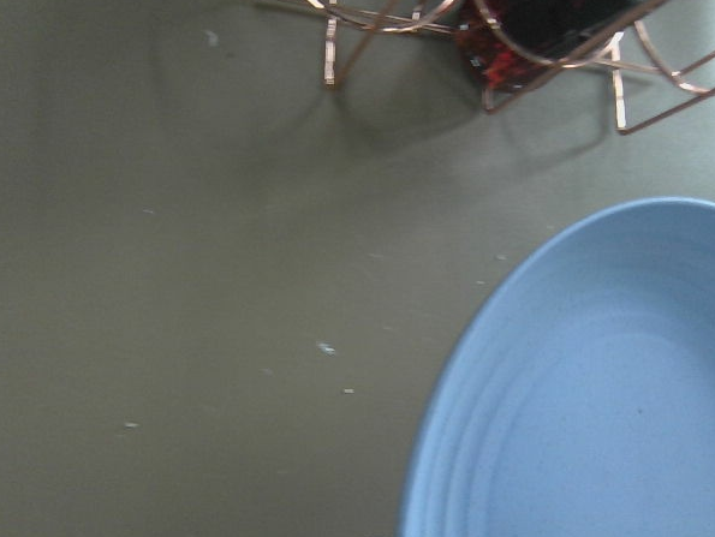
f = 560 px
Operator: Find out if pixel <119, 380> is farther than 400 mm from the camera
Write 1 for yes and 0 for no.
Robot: 0
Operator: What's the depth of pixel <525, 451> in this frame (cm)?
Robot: Somewhere near 19.1 cm.
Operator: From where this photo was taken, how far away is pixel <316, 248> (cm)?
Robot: 26.7 cm.
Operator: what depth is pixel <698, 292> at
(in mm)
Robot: I'd estimate 212 mm.
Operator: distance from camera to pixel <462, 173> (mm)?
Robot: Roughly 299 mm from the viewpoint.
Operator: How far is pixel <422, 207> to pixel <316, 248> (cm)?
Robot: It comes to 6.1 cm.
